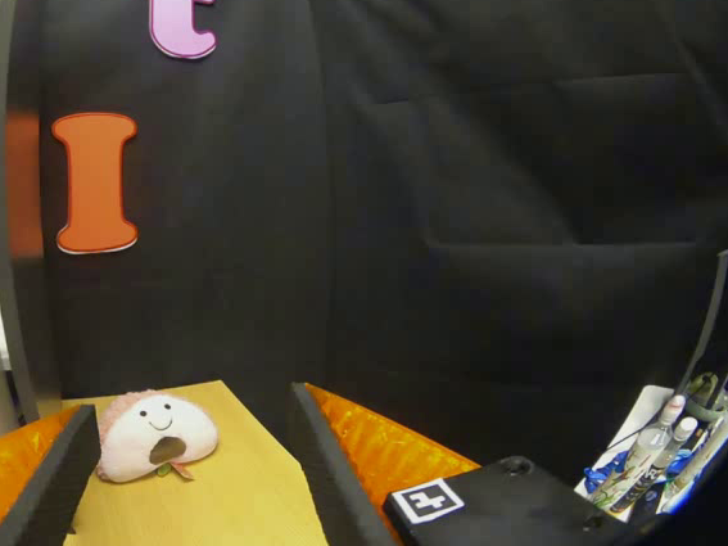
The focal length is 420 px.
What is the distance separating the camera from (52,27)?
52.6cm

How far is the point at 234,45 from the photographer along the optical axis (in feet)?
2.806

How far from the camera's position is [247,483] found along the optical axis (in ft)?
2.095

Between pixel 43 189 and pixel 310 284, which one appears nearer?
pixel 43 189

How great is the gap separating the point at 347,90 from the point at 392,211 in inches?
15.28

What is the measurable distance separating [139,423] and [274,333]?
539mm

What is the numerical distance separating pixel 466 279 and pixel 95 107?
3.038 ft

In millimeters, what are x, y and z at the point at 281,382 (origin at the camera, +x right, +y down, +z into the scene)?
(-214, 356, 1130)

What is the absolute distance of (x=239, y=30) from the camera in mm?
857

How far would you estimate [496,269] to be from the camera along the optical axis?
35.46 inches

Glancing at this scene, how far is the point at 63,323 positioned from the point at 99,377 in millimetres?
176

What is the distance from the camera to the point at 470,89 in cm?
84.0

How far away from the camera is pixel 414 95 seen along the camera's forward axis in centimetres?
92.6

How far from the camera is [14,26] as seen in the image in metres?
0.197

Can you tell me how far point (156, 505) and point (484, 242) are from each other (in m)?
0.861

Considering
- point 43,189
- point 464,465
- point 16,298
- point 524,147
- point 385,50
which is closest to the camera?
point 464,465

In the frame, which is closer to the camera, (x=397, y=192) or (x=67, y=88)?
(x=67, y=88)

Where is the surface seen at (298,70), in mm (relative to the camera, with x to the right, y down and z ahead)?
(-135, -618, 987)

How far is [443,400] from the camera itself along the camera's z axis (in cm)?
101.9

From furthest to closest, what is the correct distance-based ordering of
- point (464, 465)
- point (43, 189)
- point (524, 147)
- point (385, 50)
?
point (385, 50), point (524, 147), point (43, 189), point (464, 465)

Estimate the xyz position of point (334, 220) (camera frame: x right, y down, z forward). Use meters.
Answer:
(-0.080, -0.162, 1.123)

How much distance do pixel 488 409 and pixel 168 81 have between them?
116.2 centimetres

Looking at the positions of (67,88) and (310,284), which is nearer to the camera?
(67,88)
